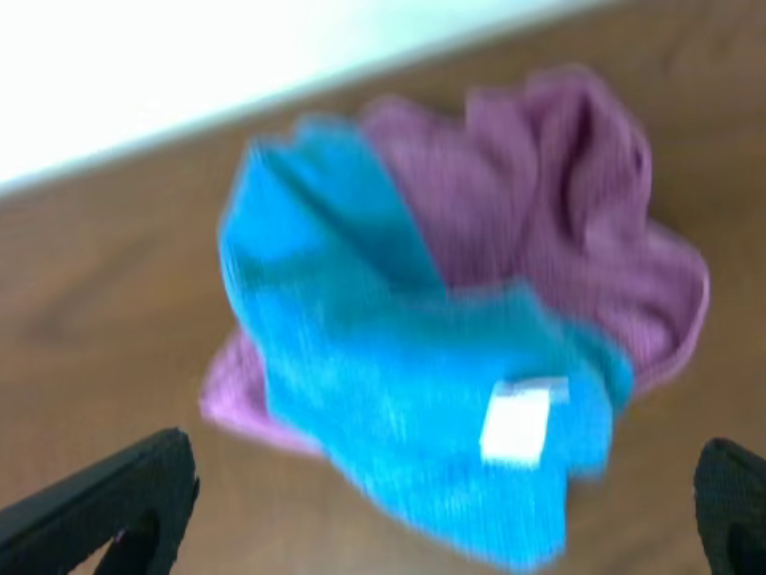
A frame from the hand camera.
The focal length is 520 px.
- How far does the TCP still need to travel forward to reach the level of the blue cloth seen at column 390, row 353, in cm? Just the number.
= 8.0
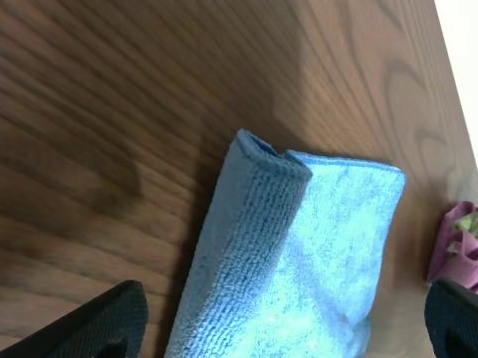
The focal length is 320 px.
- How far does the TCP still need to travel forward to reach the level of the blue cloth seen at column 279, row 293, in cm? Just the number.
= 7.3
